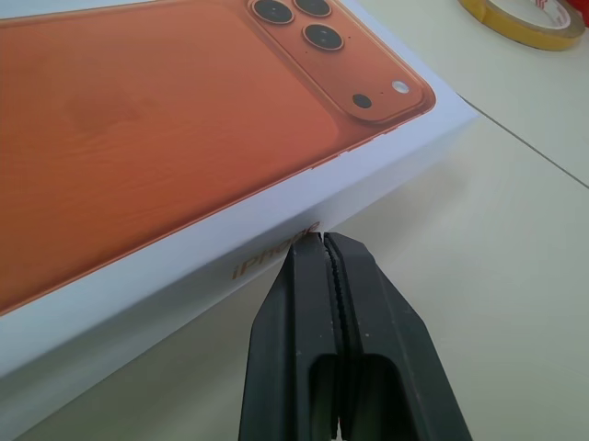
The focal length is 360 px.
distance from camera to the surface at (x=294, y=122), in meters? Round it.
That's 0.11 meters.
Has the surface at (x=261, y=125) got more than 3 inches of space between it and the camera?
yes
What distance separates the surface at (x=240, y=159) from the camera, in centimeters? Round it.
Close to 9 centimeters.
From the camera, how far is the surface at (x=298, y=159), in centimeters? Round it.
10 centimeters.
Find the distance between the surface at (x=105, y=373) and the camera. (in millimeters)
Estimated at 87 millimeters.
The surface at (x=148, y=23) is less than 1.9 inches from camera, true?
no
